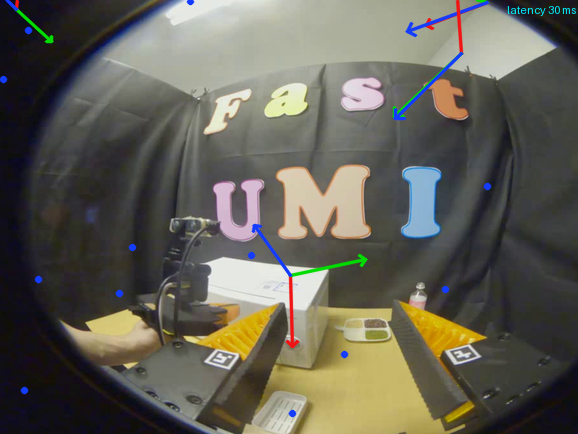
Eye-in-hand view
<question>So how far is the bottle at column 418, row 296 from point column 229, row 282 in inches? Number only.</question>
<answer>23.5</answer>
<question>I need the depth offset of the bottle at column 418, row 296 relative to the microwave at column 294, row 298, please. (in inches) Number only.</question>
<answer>4.3</answer>
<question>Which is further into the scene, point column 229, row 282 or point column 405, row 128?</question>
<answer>point column 405, row 128</answer>
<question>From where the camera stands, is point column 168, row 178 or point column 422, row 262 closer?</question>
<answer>point column 422, row 262</answer>
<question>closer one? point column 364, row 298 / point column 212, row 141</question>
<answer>point column 364, row 298</answer>
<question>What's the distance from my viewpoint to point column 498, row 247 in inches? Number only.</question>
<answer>20.8</answer>
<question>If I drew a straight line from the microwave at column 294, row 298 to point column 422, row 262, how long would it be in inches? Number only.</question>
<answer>22.0</answer>
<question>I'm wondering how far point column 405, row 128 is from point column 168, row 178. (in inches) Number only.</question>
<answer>48.6</answer>
